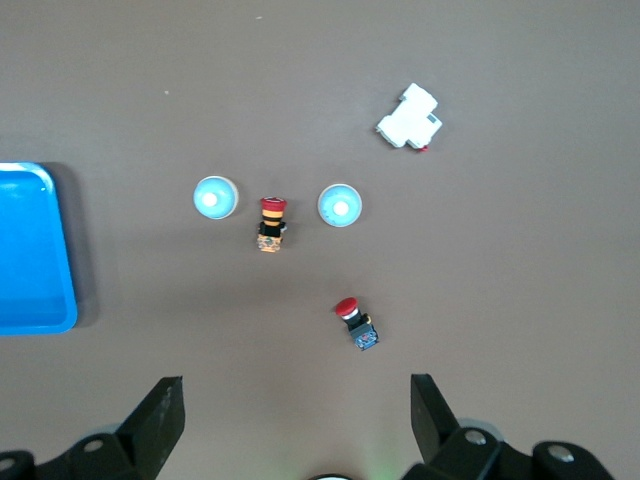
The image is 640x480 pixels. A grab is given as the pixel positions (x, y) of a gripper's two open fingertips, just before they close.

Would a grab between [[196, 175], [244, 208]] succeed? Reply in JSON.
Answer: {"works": true}

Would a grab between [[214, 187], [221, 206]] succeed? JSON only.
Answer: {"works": false, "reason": "too_narrow"}

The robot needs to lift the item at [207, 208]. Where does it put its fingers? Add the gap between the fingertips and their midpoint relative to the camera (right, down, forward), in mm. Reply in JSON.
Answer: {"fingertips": [[207, 170], [227, 222]], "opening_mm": 81, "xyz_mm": [-154, -66, 571]}

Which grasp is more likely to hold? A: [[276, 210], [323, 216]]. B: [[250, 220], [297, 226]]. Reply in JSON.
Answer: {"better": "B", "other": "finger_hits_object"}

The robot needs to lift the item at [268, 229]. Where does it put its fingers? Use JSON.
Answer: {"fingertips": [[255, 221], [292, 226]]}

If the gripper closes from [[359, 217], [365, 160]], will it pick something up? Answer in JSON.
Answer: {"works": false, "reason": "slips"}

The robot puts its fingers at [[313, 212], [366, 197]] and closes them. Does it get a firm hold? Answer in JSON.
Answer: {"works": true}

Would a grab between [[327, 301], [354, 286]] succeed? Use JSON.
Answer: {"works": false, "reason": "misses"}

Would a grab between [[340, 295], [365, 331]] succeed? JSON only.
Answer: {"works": false, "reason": "finger_hits_object"}

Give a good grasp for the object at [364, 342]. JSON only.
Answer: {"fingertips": [[342, 330], [374, 311]]}

